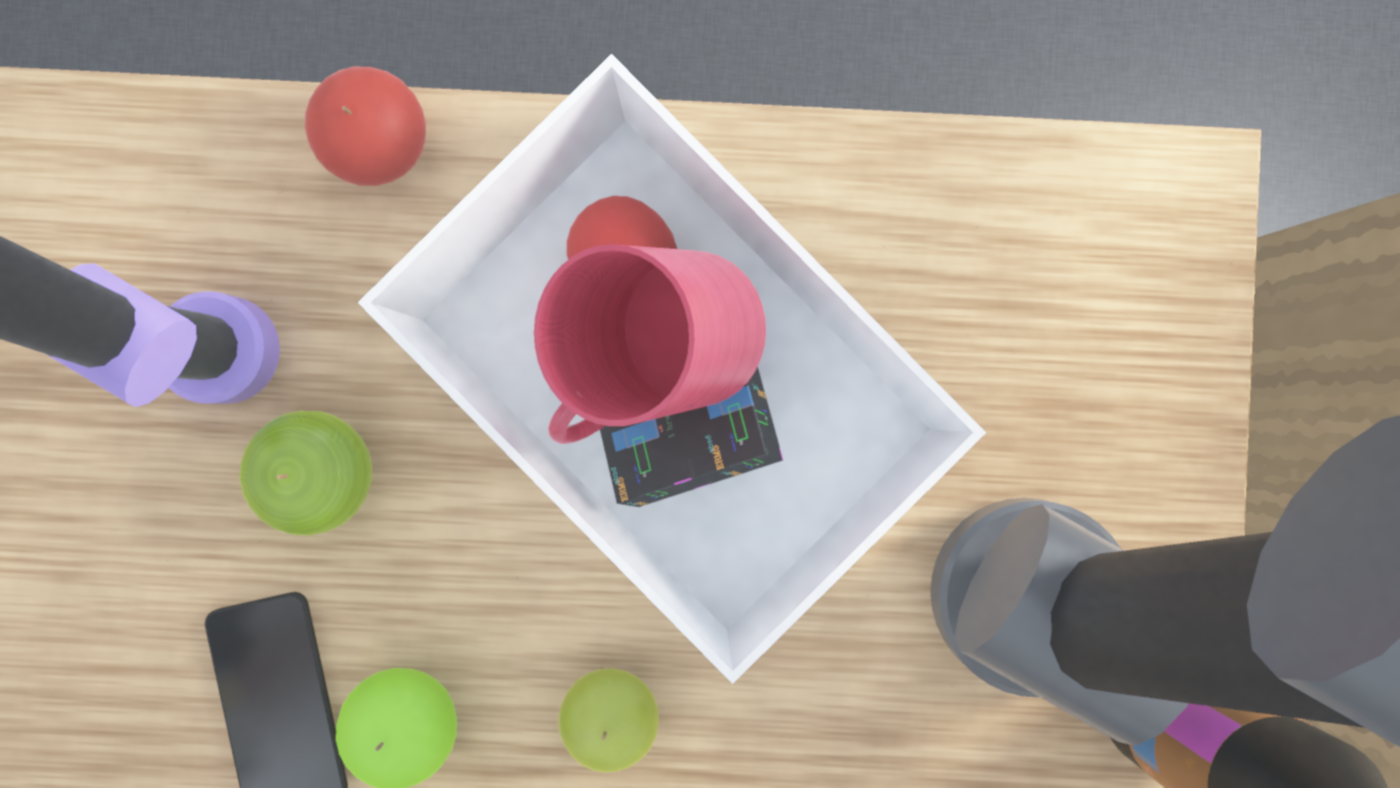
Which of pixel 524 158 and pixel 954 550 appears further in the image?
pixel 954 550

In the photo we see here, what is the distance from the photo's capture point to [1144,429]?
739 mm

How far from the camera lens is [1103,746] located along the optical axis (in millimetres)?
735

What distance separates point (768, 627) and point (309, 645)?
0.313 metres

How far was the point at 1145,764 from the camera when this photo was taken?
67.6cm

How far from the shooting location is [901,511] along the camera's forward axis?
61.8 centimetres

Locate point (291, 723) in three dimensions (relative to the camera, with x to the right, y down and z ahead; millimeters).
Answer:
(-270, 218, 727)

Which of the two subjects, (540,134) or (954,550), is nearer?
(540,134)

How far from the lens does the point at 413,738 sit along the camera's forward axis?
0.670 meters

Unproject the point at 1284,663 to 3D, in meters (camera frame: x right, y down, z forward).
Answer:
(0.181, 0.083, 0.341)

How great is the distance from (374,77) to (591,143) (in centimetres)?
14.0

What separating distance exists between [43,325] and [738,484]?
411 millimetres

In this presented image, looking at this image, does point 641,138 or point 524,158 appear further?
point 641,138

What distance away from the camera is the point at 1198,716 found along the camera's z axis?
2.043 ft

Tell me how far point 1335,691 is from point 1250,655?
89 millimetres

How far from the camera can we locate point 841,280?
0.740 meters

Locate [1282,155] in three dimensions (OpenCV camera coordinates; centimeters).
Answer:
(72.4, -29.6, 136.7)

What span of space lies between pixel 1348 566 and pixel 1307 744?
0.262 meters

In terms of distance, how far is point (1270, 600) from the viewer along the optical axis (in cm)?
36.6

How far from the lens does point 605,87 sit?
2.114ft

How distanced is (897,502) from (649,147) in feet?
0.957
